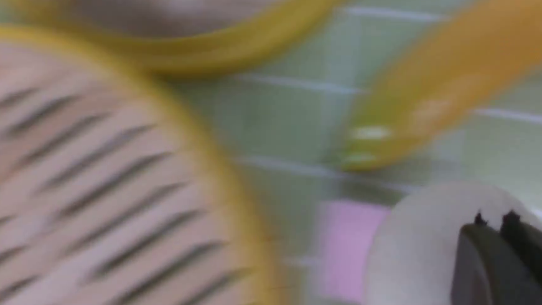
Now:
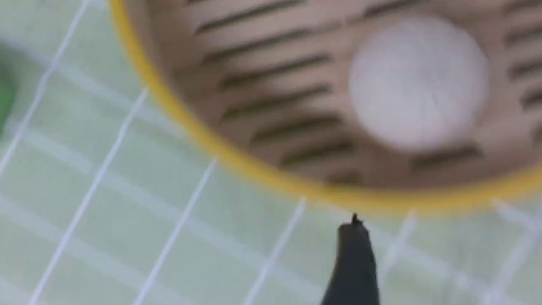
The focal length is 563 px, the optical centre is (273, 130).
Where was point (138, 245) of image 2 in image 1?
out of view
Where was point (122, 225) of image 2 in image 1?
out of view
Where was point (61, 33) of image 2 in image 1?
out of view
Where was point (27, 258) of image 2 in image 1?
out of view
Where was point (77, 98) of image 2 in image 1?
out of view
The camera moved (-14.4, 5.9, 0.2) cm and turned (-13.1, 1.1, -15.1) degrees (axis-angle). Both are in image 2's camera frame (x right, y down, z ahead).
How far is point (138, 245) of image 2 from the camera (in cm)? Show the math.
Match in image 1: out of view, so can't triangulate
Depth: about 27.4 cm
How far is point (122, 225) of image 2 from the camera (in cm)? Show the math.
Match in image 1: out of view, so can't triangulate
Depth: about 27.5 cm
